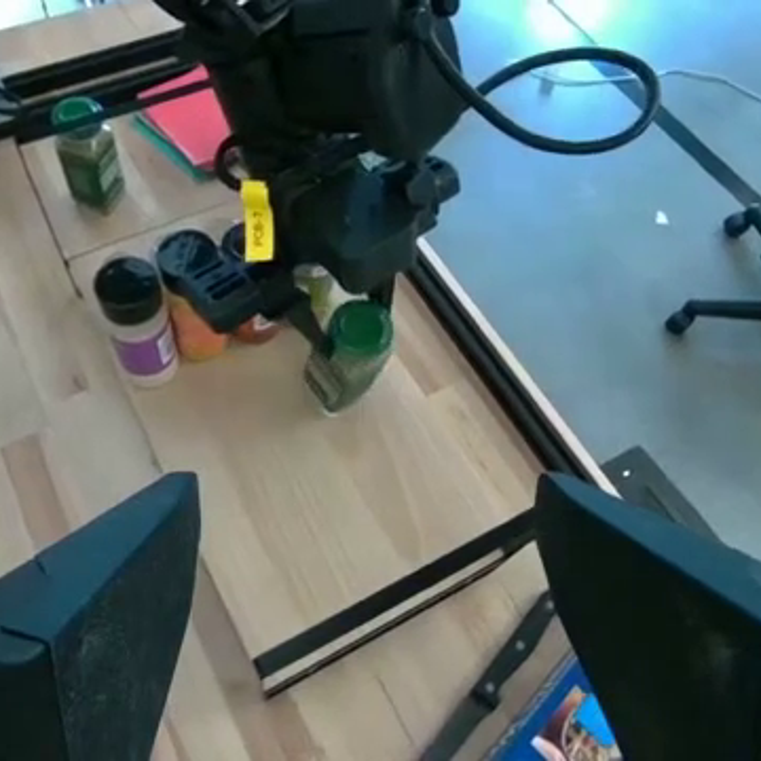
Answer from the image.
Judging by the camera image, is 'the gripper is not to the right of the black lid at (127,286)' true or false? false
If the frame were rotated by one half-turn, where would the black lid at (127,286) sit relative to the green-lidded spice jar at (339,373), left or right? right
